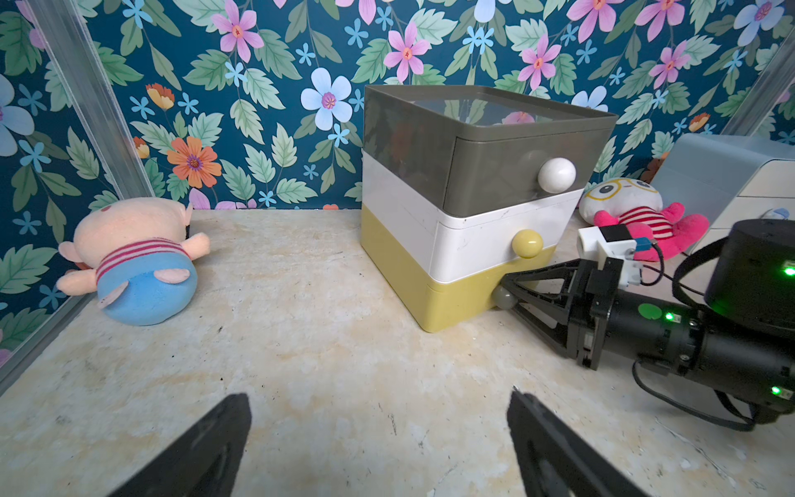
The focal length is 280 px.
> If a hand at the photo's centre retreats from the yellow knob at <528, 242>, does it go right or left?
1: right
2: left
2
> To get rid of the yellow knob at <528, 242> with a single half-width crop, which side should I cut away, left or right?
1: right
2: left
1
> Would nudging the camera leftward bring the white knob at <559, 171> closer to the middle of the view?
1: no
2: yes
1
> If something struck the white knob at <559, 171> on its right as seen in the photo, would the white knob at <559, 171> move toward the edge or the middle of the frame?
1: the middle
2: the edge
1
